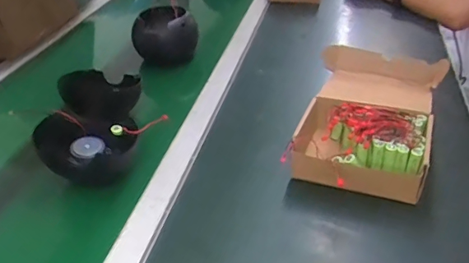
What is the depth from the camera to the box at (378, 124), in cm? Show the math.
Edges: (379, 54), (351, 191)
Physical span parallel to the image plane ≈ 20.5 cm
Span in the image = sqrt((379 - 351)^2 + (191 - 54)^2) = 140 px
Focal length ≈ 470 px
Depth = focal length * physical span / span in the image = 470 * 20.5 / 140 = 68.8 cm
